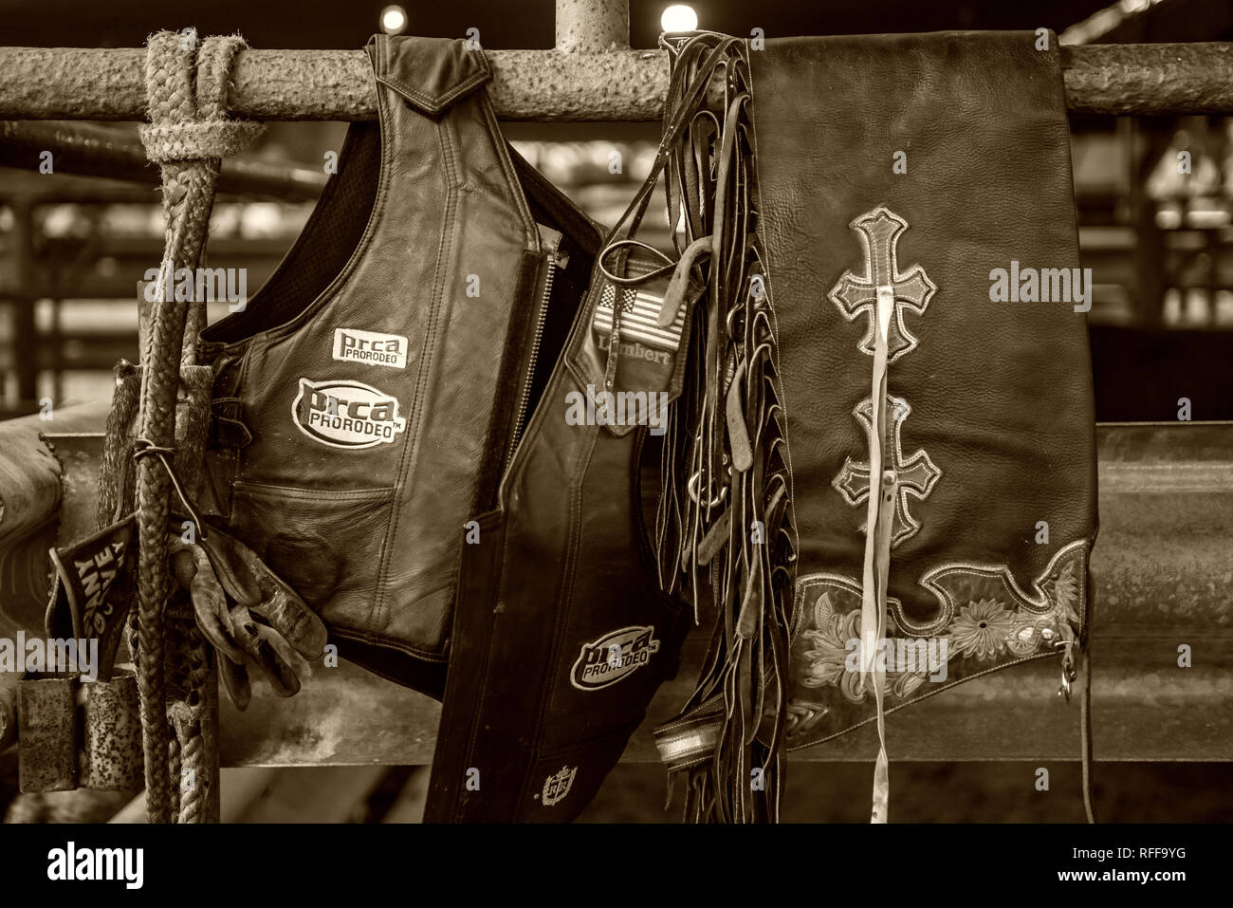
Q: Tell me if the leather fringe at <730, 447> would slide into a 0.04 m opening without touching the sides.
a. No
b. Yes
A: a
Q: 0.2 m of clearance, enough for the rope knot at <193, 99>?
a. Yes
b. No
A: a
Q: Longest visible extent of the leather fringe at <730, 447>?
a. 0.16 m
b. 0.72 m
c. 0.34 m
d. 0.08 m
A: b
Q: Give me the longest visible dimension of the black leather vest at <395, 361>.
a. 0.39 m
b. 0.27 m
c. 0.57 m
d. 0.18 m
A: c
Q: Estimate the camera's range to the leather fringe at <730, 447>.
a. 3.13 m
b. 1.49 m
A: b
